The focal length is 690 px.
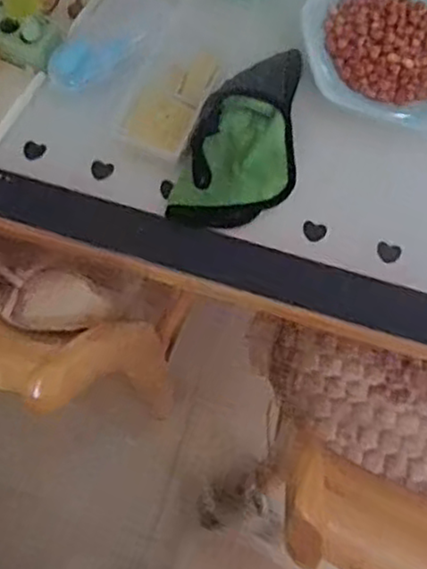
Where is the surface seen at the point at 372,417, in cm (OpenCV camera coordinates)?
(20.0, 16.1, 90.6)

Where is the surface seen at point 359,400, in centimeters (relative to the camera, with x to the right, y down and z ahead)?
(18.5, 14.1, 90.6)

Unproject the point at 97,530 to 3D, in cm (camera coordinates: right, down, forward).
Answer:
(-20.0, 41.8, 132.8)

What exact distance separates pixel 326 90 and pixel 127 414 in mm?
866

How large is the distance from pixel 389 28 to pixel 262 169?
20.5 cm

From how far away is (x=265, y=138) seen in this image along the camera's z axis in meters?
0.631

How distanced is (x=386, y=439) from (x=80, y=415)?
2.189 ft

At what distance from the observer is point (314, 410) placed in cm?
90.3

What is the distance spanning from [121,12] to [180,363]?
0.783 metres

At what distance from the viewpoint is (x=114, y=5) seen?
67.6cm

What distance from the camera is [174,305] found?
3.130ft

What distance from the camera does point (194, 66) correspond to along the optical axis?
681 mm

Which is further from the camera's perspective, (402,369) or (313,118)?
(402,369)

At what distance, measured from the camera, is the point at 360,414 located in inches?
35.65

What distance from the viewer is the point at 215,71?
0.699m

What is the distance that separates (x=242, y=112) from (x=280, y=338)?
0.393m

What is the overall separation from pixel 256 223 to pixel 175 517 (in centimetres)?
79.9

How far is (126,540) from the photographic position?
1.304 metres

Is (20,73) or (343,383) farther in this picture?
(343,383)

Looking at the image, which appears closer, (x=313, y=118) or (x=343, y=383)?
(x=313, y=118)

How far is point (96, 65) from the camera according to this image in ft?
2.071
